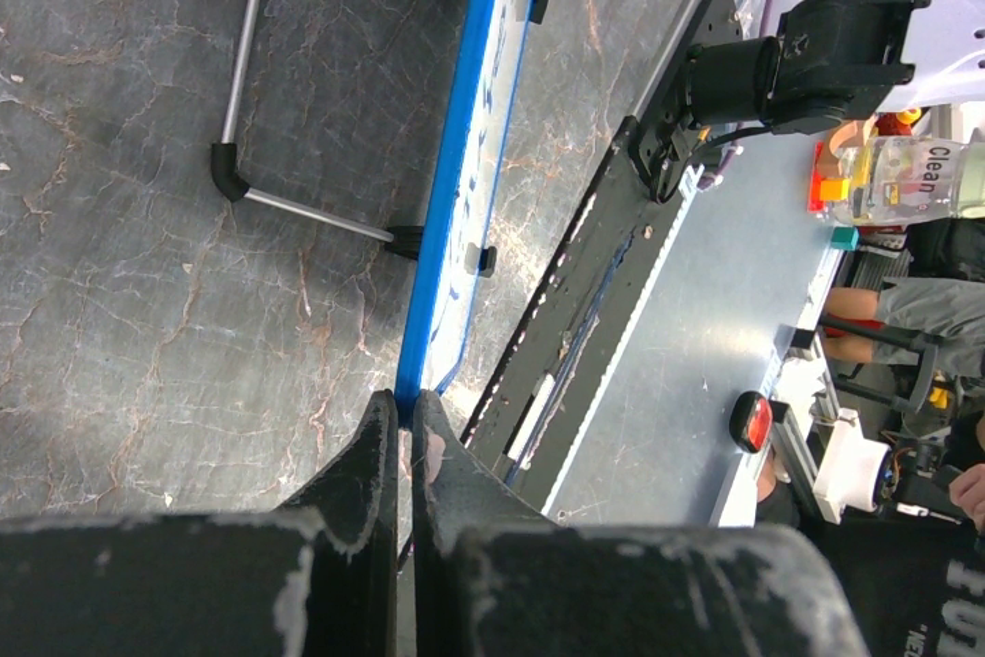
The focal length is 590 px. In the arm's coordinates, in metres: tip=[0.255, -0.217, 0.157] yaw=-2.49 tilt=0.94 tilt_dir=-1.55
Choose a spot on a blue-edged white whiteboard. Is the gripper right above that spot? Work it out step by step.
Blue-edged white whiteboard: at (491, 33)
Where the gripper would land: (198, 327)
Error right in the picture ≈ 0.017 m
Error up in the picture ≈ 0.088 m
Picture right, in the arm's axes = (cos(yaw), sin(yaw)) = (cos(-2.49), sin(-2.49)) = (-0.795, -0.606)
Picture up, in the arm's axes = (-sin(yaw), cos(yaw)) = (0.606, -0.795)
Move = error right * picture right + error up * picture up = 0.017 * (-0.795, -0.606) + 0.088 * (0.606, -0.795) = (0.040, -0.080) m
New position = tip + move = (0.255, -0.217) + (0.040, -0.080) = (0.295, -0.297) m
Length of the move = sqrt(0.040^2 + (-0.080)^2) = 0.089 m
Lined up (within 0.02 m)? 0.089 >= 0.02, so no
